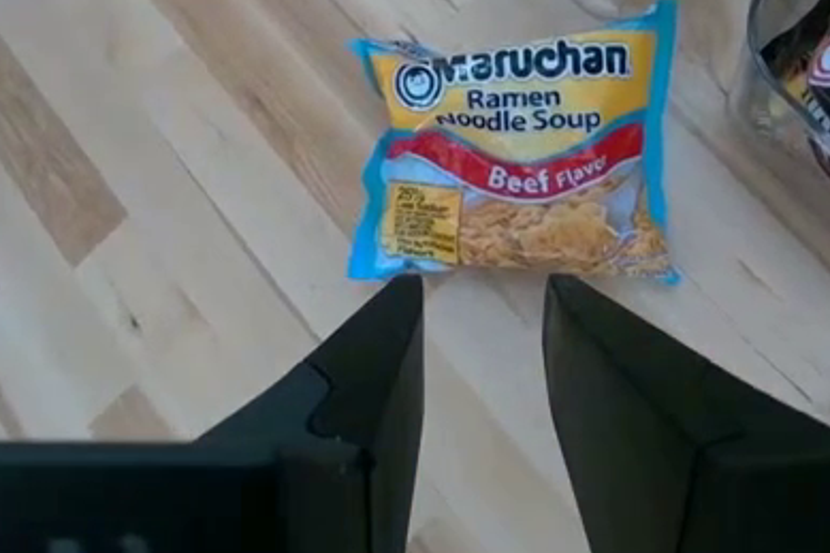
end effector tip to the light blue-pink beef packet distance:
18 cm
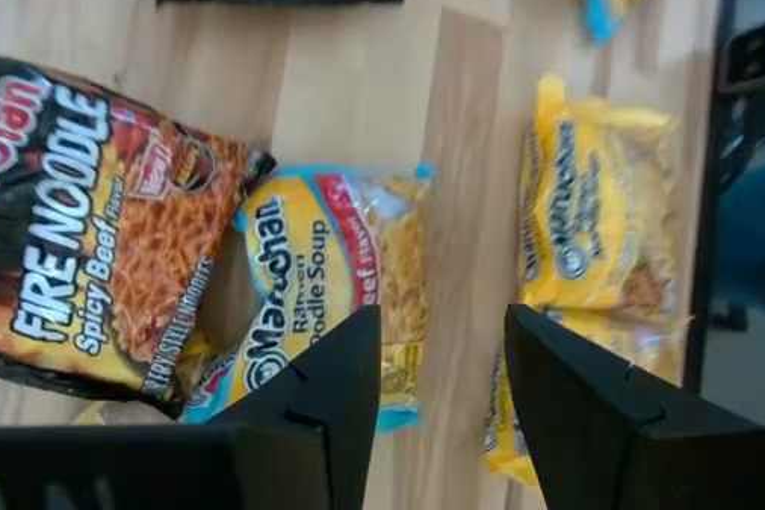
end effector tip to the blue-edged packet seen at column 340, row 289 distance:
13 cm
